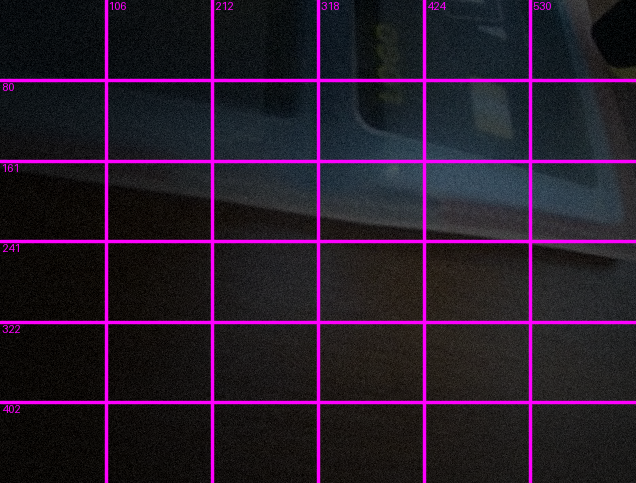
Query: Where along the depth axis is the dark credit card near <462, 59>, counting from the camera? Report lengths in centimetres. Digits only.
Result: 10.7
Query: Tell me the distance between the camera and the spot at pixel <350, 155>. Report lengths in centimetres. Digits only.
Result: 9.0
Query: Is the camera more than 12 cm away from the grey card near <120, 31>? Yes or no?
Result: No.
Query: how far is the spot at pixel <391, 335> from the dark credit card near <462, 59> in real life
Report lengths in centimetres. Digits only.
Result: 5.7
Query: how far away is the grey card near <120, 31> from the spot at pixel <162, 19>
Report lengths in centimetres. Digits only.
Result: 0.8
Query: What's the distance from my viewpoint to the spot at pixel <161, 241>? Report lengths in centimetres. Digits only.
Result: 7.8
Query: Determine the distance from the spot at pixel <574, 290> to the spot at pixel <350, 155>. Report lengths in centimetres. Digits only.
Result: 5.3
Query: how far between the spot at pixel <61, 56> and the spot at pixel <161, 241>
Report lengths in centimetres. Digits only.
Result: 3.2
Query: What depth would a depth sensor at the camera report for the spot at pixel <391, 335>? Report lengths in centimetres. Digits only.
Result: 8.7
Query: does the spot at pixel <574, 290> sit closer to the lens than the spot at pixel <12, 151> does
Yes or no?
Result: No.
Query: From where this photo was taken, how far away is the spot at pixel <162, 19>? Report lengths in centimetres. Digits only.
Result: 8.5
